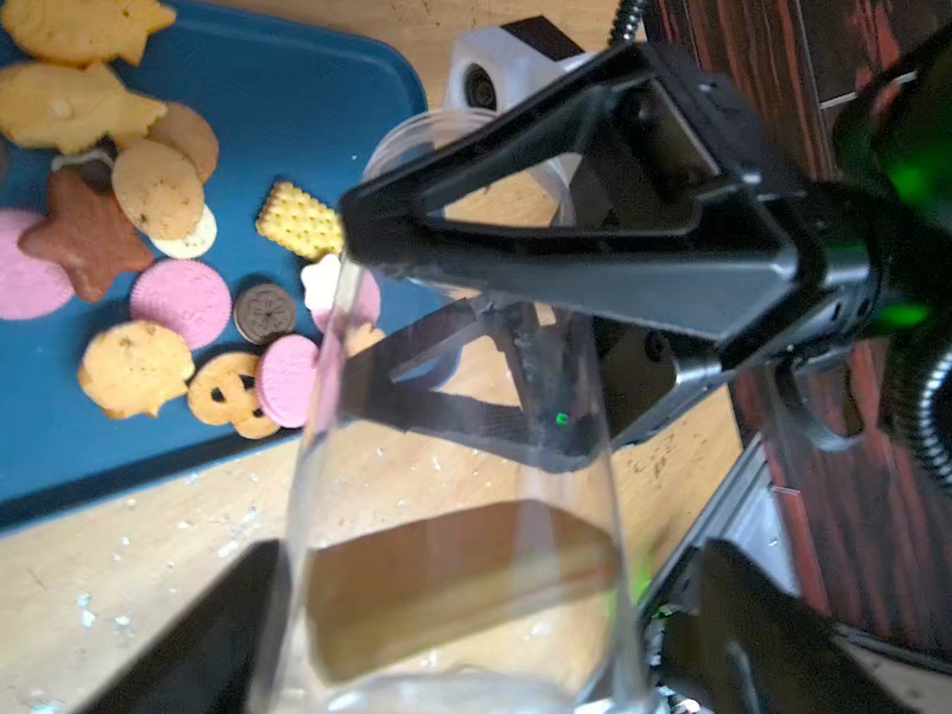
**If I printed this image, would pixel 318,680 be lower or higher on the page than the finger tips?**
lower

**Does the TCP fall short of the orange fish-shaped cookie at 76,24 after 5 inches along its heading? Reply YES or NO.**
YES

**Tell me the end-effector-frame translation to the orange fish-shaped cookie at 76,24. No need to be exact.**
left 7 inches; up 3 inches; forward 7 inches

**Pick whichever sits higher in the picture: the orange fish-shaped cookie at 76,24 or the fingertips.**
the orange fish-shaped cookie at 76,24

